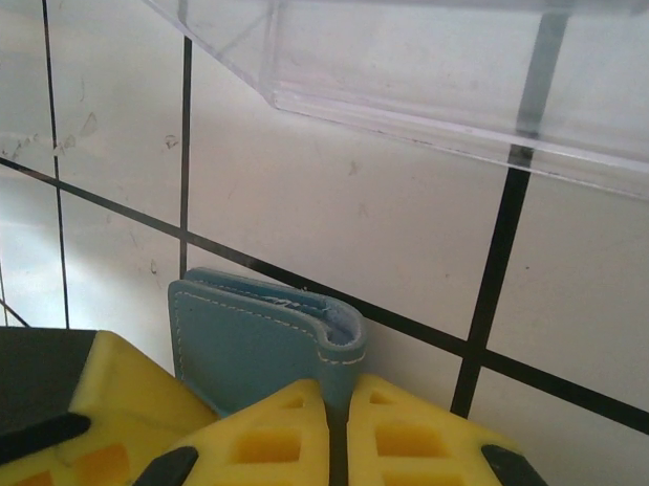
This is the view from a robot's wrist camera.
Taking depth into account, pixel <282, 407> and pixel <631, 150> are 7.3 cm apart.
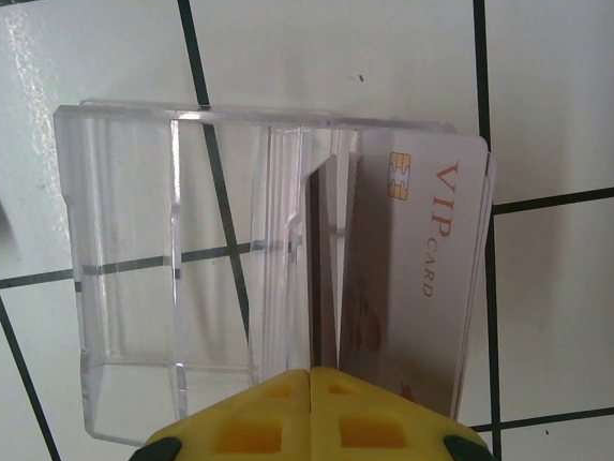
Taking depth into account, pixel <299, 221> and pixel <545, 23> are 11.1 cm apart.
